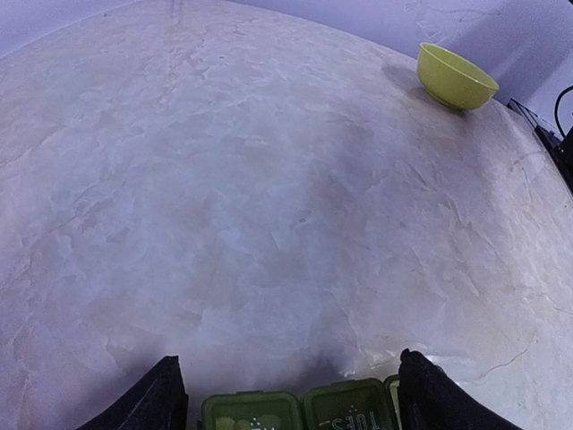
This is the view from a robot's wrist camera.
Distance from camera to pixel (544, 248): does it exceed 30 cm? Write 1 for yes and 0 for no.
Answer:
0
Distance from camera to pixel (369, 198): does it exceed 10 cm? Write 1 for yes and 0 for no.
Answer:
1
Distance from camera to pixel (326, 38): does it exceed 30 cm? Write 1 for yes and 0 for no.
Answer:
1
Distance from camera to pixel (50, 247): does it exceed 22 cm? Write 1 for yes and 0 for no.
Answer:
0
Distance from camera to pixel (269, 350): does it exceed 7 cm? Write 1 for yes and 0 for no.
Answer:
1
